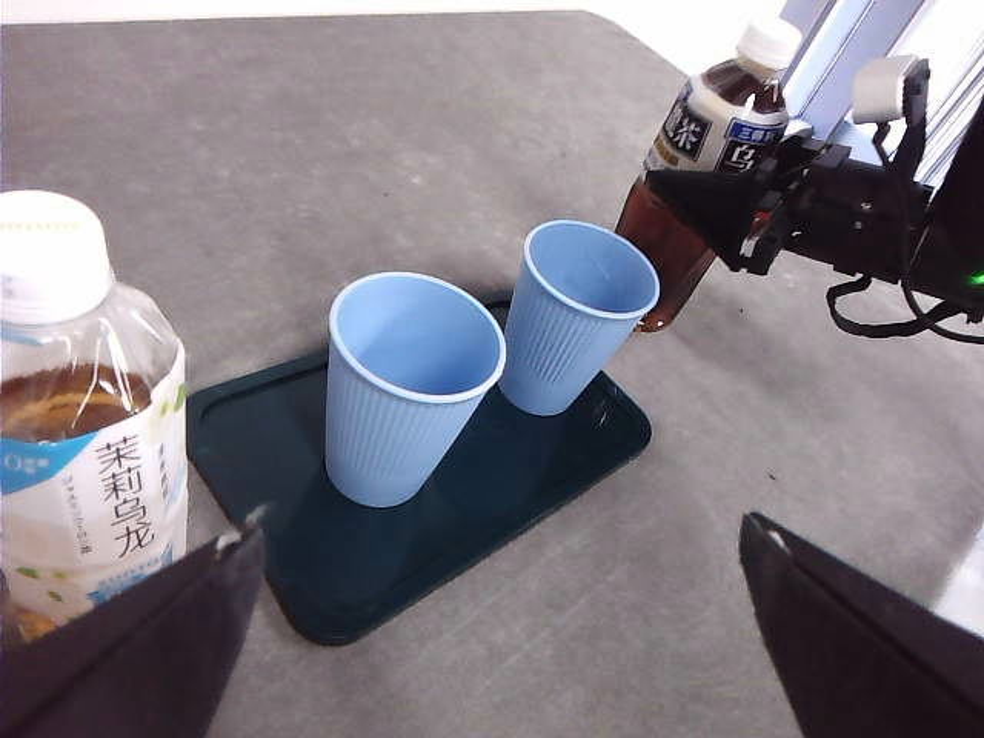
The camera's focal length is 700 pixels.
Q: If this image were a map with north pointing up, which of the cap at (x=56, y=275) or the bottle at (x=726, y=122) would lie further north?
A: the bottle
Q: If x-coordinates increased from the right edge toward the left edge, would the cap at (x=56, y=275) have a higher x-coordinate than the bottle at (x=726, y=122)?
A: yes
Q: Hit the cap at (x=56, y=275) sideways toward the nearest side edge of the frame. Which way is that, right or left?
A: left
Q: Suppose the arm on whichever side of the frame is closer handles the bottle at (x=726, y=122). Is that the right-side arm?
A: yes
